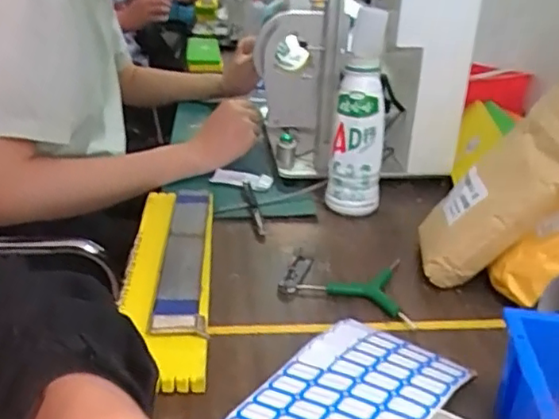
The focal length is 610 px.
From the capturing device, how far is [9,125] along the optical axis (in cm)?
73.9

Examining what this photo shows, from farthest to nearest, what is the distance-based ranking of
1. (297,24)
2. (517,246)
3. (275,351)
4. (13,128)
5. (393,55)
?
(297,24) → (393,55) → (13,128) → (517,246) → (275,351)

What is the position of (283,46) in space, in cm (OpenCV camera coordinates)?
(0.6, -28.3, 106.0)

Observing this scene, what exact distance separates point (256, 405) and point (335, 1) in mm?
446

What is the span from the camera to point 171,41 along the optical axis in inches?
92.11

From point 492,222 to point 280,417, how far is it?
305 mm

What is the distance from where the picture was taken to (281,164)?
0.91 m

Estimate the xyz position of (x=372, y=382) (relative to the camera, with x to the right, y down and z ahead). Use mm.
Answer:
(70, 130, 464)

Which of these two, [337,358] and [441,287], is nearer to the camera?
[337,358]

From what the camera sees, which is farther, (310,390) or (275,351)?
(275,351)

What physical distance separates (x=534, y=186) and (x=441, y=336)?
0.534 feet

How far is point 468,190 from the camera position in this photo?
0.64m

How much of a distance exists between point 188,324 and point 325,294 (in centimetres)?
15.4

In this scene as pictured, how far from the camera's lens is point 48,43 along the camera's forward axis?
71.0 cm

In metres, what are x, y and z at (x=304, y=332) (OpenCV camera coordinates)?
(0.022, 0.112, 0.553)

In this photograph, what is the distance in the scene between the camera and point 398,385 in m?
0.46

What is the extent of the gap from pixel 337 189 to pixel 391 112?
237 millimetres

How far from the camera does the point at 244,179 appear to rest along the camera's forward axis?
881 mm

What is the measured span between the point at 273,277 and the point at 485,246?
214 millimetres

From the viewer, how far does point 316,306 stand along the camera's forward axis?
0.61 m

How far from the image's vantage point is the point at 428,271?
629 mm

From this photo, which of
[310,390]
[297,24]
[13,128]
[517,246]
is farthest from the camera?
[297,24]

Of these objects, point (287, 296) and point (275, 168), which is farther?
point (275, 168)
